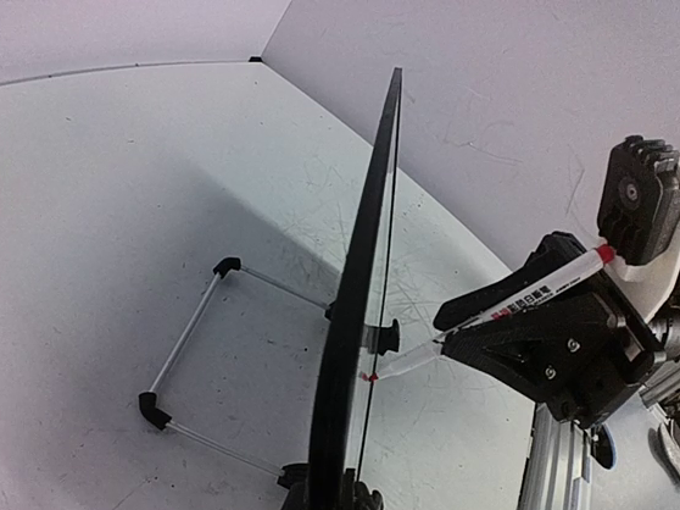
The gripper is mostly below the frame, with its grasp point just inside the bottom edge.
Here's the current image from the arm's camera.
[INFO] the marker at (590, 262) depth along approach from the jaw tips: 8.9 cm
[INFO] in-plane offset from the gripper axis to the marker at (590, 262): Right by 11.6 cm / up by 2.6 cm
